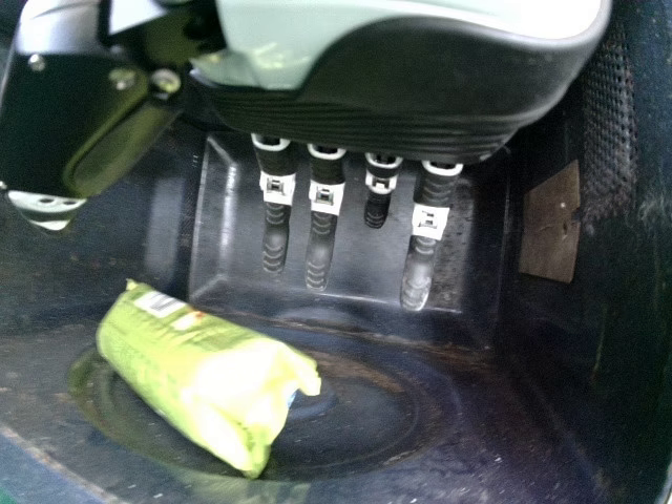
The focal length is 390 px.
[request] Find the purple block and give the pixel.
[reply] no purple block in view
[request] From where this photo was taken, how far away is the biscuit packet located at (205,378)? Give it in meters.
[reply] 0.132
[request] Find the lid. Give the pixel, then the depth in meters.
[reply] not visible
